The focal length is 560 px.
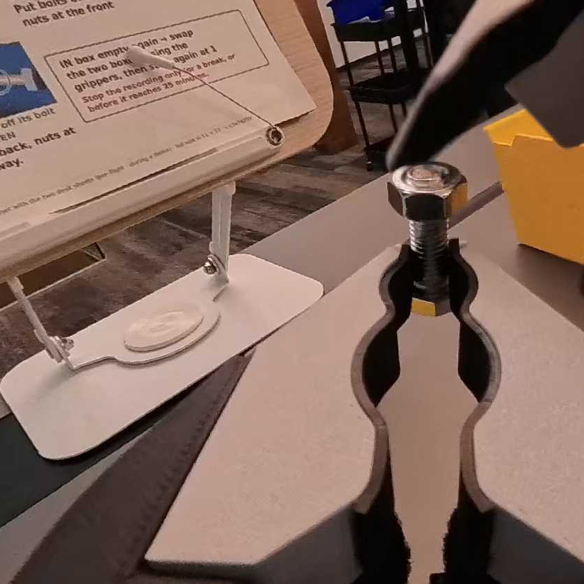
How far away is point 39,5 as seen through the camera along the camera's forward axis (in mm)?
358

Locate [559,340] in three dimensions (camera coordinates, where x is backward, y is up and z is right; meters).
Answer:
(-0.089, -0.008, 0.047)

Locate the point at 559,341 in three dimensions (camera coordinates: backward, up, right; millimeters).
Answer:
(-89, -8, 47)

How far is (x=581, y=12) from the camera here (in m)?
0.131

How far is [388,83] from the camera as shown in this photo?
8.425 feet

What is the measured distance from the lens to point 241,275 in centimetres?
54.6

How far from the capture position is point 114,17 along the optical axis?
0.372 meters

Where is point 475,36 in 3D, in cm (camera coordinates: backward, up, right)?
(-12.7, 6.1, 4.5)

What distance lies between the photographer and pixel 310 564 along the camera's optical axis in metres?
0.069

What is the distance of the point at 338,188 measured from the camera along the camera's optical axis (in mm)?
2767

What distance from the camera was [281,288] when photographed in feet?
1.634

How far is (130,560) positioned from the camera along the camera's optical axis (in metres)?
0.071
